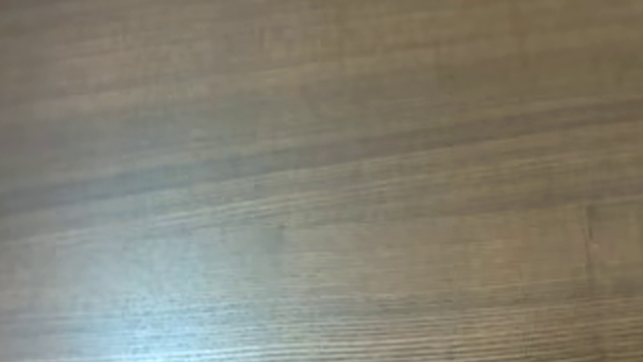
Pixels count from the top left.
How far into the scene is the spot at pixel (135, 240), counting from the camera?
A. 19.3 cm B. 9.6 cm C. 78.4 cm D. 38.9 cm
D.
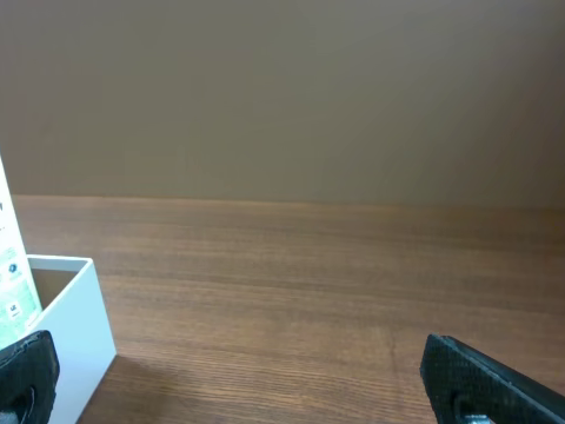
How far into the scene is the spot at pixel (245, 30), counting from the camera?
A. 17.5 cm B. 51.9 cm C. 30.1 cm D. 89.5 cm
B.
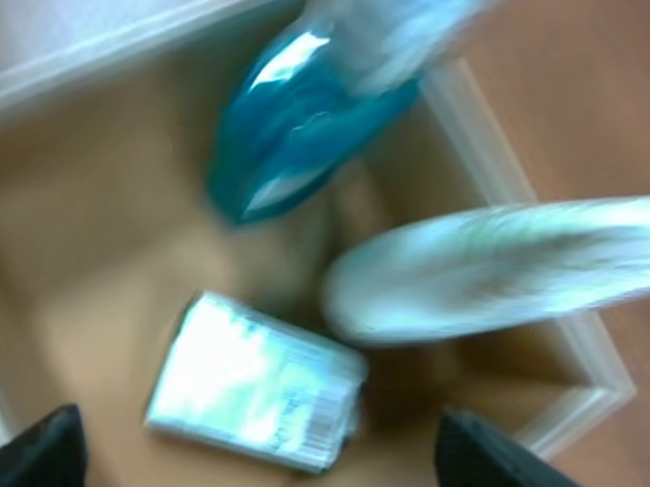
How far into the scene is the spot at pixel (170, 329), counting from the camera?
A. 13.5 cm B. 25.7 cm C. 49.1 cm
B.
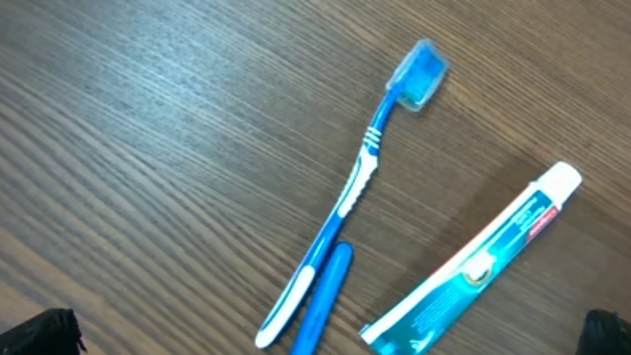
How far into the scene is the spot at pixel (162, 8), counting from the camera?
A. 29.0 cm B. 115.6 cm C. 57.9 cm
A.
